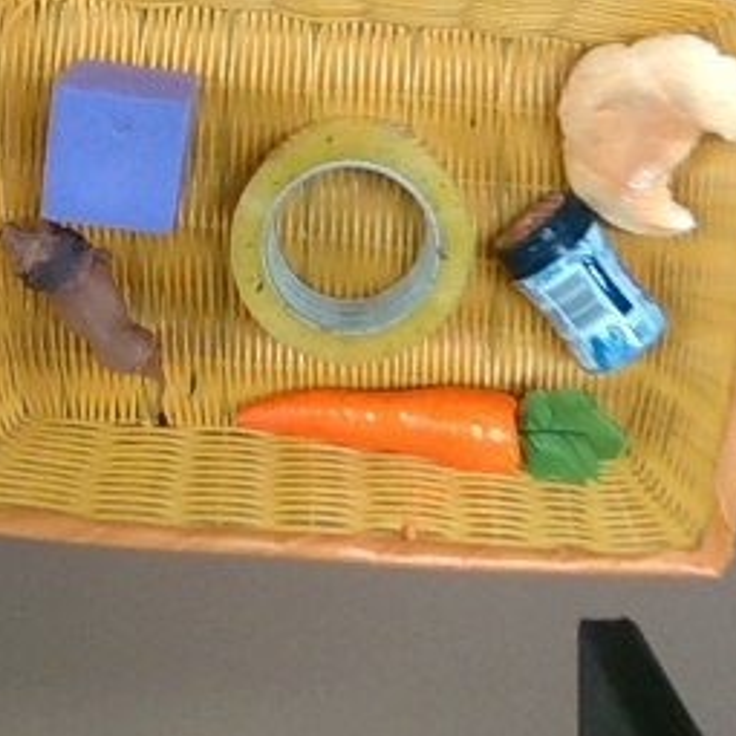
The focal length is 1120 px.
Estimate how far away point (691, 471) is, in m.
0.54
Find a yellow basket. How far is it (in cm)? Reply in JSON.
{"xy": [298, 27], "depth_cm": 53.2}
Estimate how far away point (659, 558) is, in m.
0.54
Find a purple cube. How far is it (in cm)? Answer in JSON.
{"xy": [119, 139], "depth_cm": 49.2}
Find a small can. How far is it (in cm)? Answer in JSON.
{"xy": [555, 249], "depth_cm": 51.8}
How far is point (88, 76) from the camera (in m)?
0.50
